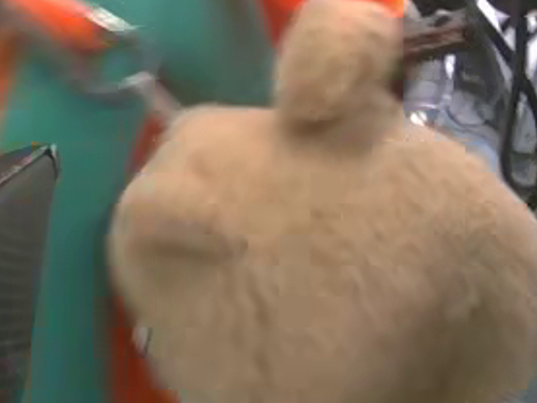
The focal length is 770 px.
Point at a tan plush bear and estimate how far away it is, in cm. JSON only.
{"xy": [340, 289], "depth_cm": 11.8}
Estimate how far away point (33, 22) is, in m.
0.147
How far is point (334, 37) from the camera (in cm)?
12.7
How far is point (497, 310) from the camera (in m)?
0.117
